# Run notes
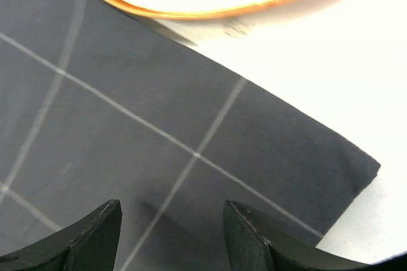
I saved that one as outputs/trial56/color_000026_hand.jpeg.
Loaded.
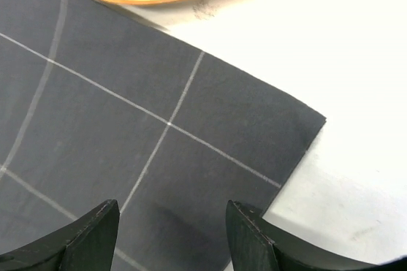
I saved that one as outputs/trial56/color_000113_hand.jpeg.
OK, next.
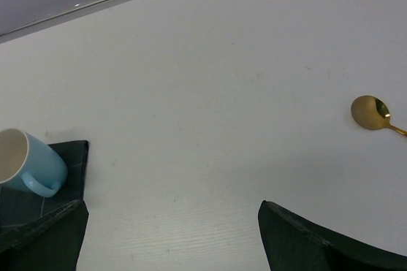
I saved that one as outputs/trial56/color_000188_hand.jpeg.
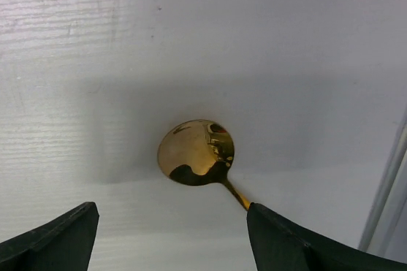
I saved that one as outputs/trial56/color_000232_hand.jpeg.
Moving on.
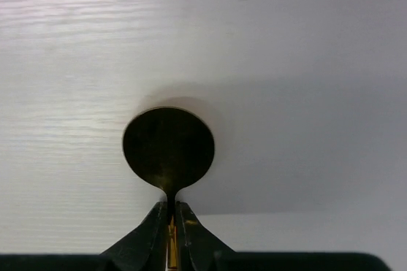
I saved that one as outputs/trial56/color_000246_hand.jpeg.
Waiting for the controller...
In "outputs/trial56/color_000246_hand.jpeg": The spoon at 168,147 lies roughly 0.038m from the fingertips.
